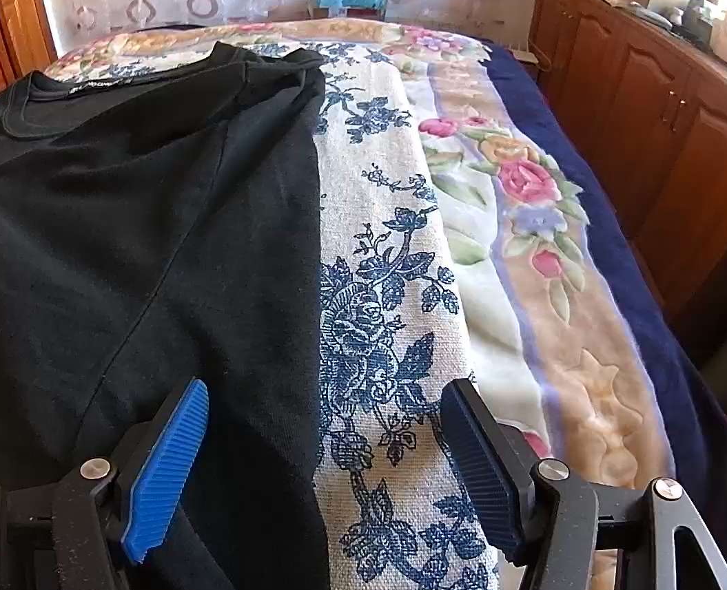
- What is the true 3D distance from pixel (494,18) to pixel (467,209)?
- Close to 153.2 cm.
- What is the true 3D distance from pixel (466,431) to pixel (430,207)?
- Close to 10.8 cm.
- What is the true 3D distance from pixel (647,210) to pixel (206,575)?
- Close to 130.6 cm.
